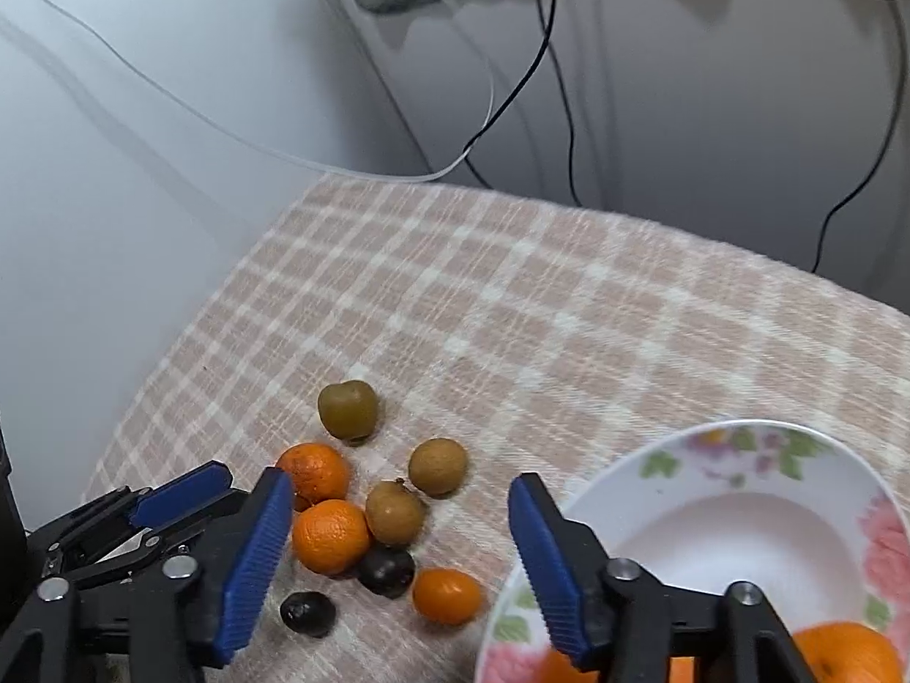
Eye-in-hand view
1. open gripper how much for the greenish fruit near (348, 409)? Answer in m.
about 0.034 m
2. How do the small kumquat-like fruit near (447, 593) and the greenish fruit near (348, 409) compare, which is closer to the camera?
the small kumquat-like fruit
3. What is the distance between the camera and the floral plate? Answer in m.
about 0.125 m
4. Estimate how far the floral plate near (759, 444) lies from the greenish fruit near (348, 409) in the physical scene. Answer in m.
about 0.193 m
